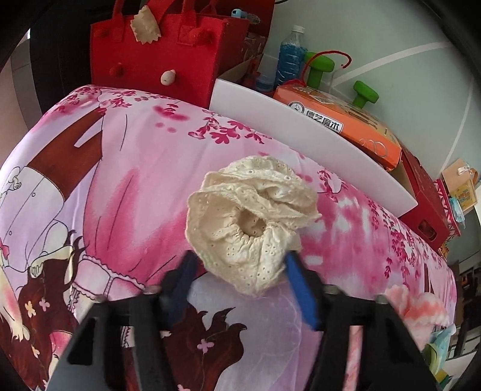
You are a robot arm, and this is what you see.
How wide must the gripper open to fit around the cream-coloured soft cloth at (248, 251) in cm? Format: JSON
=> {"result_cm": 7.2}
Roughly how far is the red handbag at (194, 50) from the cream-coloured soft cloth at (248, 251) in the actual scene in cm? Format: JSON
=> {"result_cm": 24.4}
